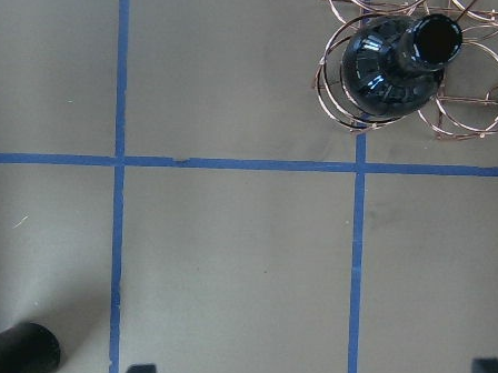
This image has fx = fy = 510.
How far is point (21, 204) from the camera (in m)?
0.525
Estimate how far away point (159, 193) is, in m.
0.524
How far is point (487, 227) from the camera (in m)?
0.521
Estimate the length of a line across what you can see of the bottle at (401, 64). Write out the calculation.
True span ≈ 6.6 cm
Edge pixels: (400, 17), (404, 115)
Span in pixels = √((404 − 400)² + (115 − 17)²) = 98 px
